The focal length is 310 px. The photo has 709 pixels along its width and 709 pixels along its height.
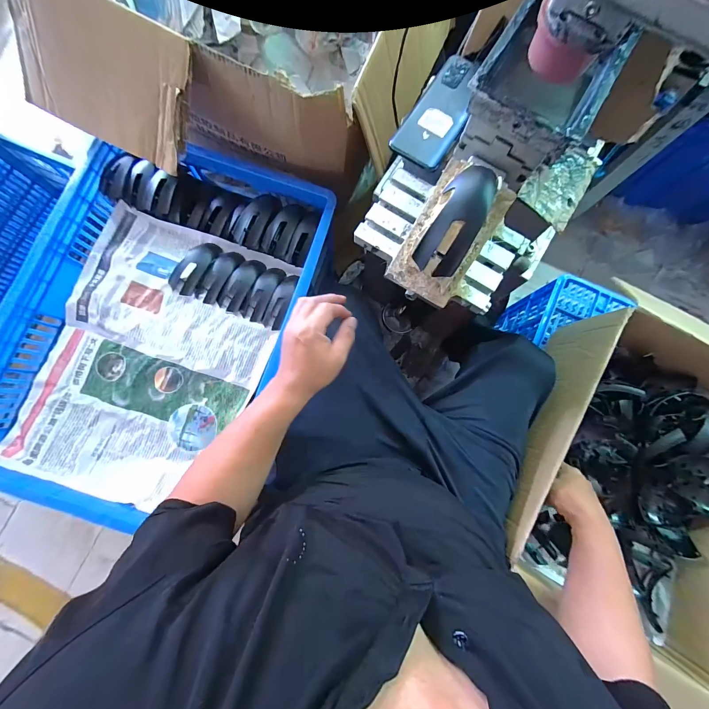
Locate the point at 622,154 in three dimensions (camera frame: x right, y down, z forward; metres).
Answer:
(0.776, -0.580, 0.903)

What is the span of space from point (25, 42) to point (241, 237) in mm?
372

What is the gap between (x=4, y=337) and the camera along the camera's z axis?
1.721 ft

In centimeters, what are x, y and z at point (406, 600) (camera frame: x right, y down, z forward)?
(4.1, 19.2, 24.3)

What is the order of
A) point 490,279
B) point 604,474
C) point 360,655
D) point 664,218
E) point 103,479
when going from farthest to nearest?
point 664,218
point 604,474
point 103,479
point 490,279
point 360,655

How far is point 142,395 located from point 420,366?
0.78 metres

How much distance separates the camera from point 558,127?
0.31 meters

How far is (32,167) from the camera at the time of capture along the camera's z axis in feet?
2.99

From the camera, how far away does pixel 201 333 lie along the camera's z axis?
59.6cm

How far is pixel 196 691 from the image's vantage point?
159 mm

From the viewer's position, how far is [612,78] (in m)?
0.31

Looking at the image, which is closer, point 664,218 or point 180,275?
point 180,275

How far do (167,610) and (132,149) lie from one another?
624 millimetres

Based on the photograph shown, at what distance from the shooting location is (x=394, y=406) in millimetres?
524

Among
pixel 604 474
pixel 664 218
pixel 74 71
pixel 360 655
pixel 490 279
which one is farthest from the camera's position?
pixel 664 218

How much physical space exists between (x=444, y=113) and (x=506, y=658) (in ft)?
1.87

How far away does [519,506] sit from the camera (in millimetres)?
525

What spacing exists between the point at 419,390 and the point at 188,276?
764 mm

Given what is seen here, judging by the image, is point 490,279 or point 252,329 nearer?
point 490,279

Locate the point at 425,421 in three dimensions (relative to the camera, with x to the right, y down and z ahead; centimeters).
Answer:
(12.0, 11.3, 52.7)

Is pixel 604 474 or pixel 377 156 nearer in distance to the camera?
pixel 377 156

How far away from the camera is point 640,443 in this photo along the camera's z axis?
0.60 meters

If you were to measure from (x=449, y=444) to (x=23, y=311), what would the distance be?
2.497 feet
